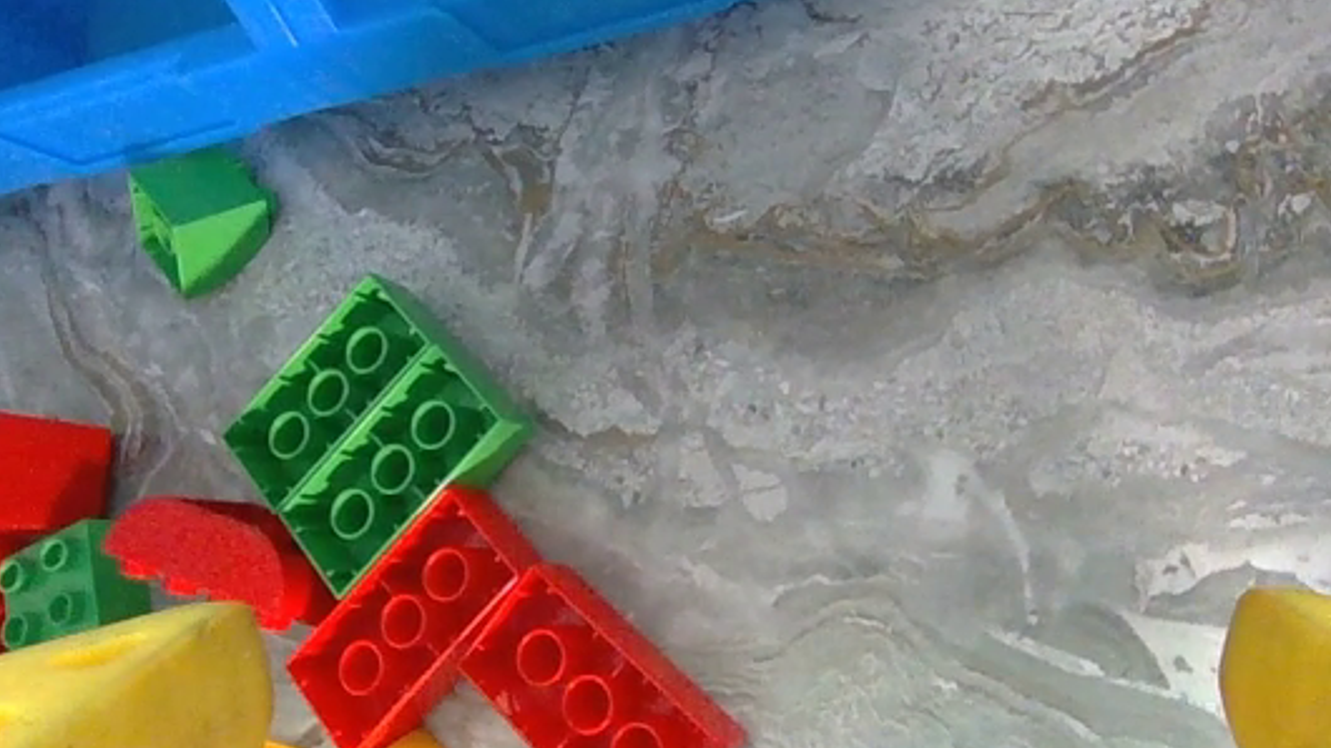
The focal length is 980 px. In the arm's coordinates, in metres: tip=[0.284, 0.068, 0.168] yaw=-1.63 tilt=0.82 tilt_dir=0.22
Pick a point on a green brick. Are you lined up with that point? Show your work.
Green brick: at (61, 586)
Where the gripper would land if it went straight down: (932, 624)
Offset right in the picture ≈ -0.245 m
Offset up in the picture ≈ 0.013 m
Picture right, in the arm's axes = (cos(yaw), sin(yaw)) = (cos(-1.63), sin(-1.63)) = (-0.059, -0.998)
Picture up, in the arm's axes = (-sin(yaw), cos(yaw)) = (0.998, -0.059)
Move = offset right × picture right + offset up × picture up = -0.245 × (-0.059, -0.998) + 0.013 × (0.998, -0.059) = (0.027, 0.244) m
New position = tip + move = (0.284, 0.068) + (0.027, 0.244) = (0.311, 0.312) m
Length of the move = √(0.027² + 0.244²) = 0.245 m
Lined up (within 0.02 m)? 0.245 ≥ 0.02, so no
